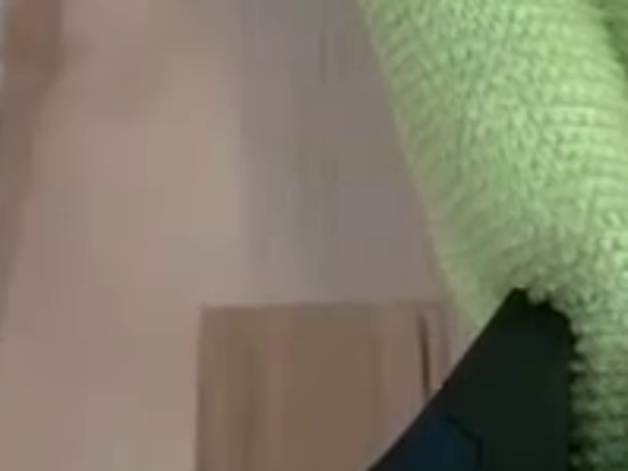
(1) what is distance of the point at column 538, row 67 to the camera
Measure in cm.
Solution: Around 9.9 centimeters
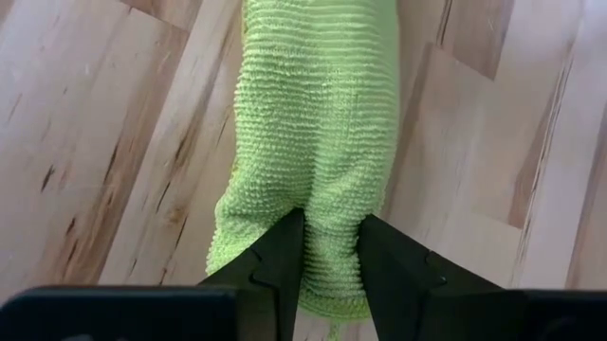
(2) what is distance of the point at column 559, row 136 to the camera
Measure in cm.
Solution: Around 14.7 centimeters
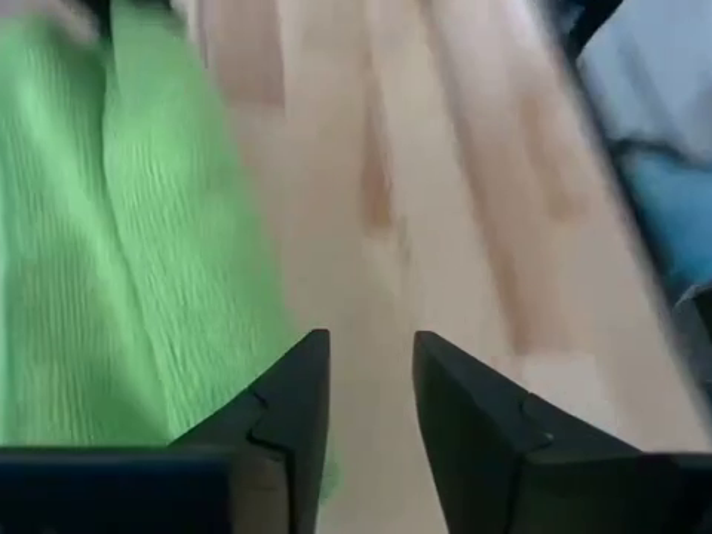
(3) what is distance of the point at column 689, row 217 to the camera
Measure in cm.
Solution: Around 29.8 centimeters
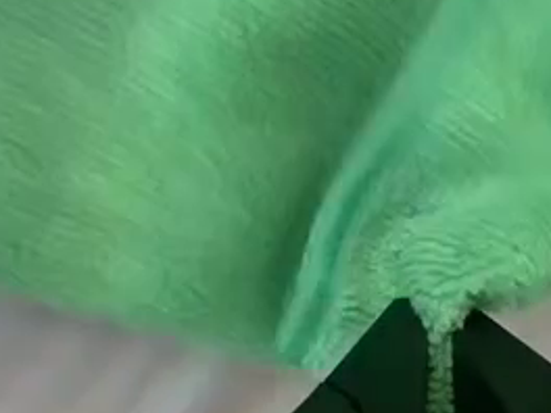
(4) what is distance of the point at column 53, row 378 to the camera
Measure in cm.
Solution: Around 11.2 centimeters
